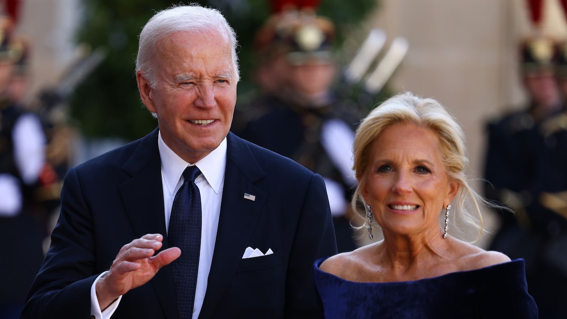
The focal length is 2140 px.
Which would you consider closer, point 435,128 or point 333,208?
point 435,128

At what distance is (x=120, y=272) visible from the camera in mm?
6105

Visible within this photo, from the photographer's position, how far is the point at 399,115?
7078 millimetres

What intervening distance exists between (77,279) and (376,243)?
126cm

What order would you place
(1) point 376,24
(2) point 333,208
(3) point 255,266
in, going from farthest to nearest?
(1) point 376,24 → (2) point 333,208 → (3) point 255,266

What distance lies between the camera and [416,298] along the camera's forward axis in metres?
6.63

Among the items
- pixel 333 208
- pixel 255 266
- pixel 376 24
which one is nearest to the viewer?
pixel 255 266

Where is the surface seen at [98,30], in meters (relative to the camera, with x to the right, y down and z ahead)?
(-1.75, -1.23, 20.20)

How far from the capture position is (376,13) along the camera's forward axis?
22.4 m

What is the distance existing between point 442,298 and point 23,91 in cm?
1321

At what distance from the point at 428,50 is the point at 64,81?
306 inches

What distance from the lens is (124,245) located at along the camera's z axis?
6.27 m

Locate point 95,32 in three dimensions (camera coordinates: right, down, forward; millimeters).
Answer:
(-1779, -1199, 20219)

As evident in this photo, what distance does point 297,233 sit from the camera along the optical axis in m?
6.86

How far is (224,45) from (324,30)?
33.4 ft

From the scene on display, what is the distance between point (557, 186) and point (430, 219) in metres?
11.1

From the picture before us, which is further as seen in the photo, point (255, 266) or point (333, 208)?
point (333, 208)

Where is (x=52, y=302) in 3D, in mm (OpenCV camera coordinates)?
(-712, 442, 6586)

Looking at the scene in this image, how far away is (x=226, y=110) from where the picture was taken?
6750 mm

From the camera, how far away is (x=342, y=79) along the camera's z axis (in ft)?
66.5

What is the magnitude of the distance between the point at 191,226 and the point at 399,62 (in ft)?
48.7

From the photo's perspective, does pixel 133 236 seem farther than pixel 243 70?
No

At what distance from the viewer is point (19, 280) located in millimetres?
14562
